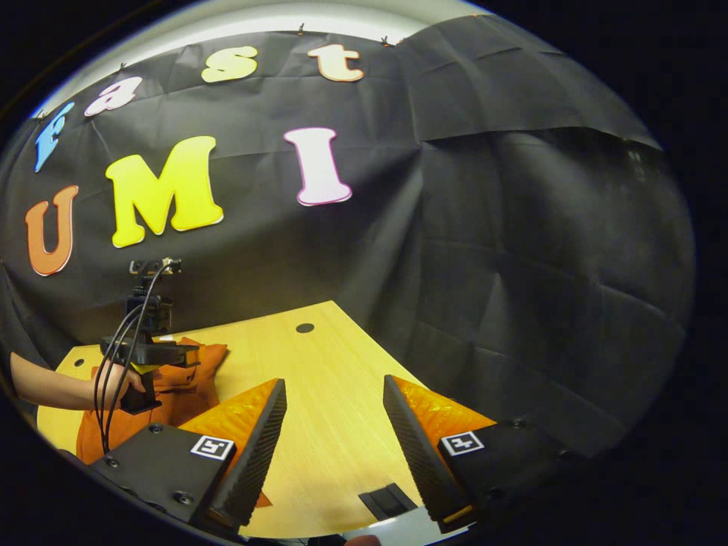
**Question:** Checking: how far is point (500, 291) from my camera right now? In inches, please. Return JSON.
**Answer:** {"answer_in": 26.8}

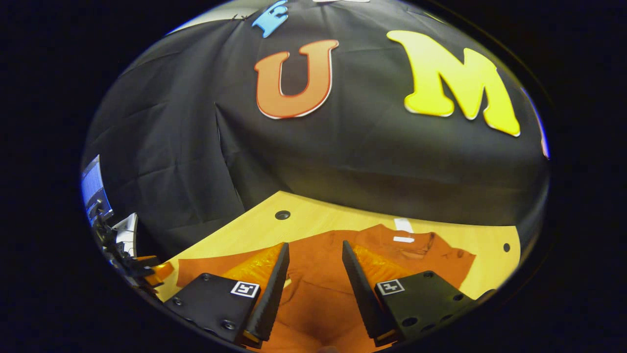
**Question:** Checking: how far is point (380, 146) from my camera right now? In inches, please. Return JSON.
**Answer:** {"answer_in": 14.2}

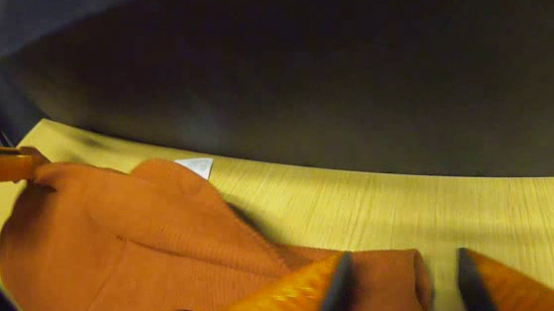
**Question:** Checking: how far is point (503, 101) from my camera right now? In inches, please. Return JSON.
**Answer:** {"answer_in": 5.5}

